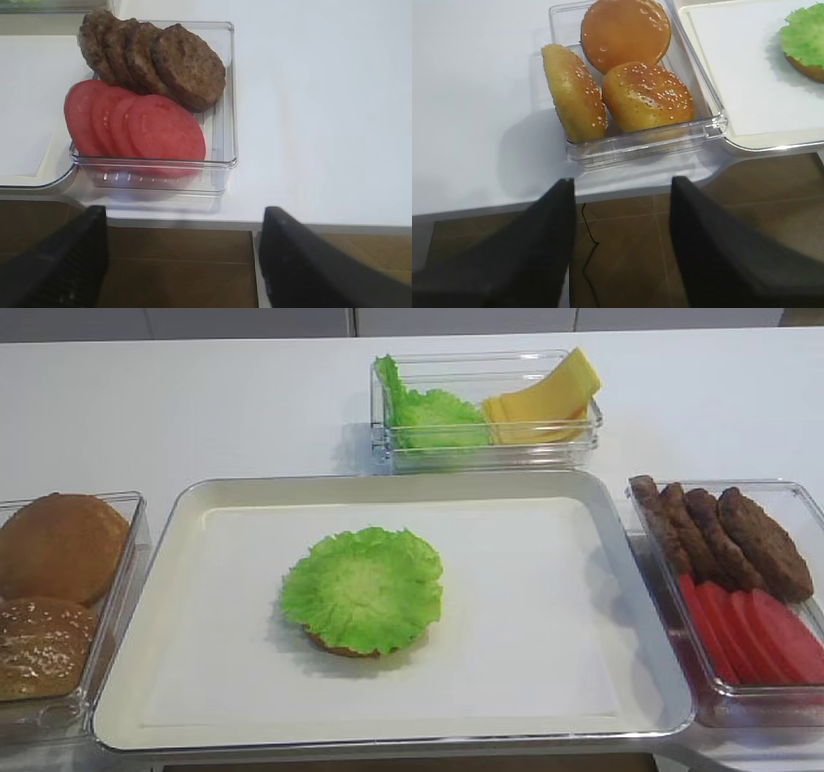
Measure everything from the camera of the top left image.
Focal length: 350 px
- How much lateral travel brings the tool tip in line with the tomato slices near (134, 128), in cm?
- left by 4 centimetres
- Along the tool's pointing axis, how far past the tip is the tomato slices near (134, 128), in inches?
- 7 inches
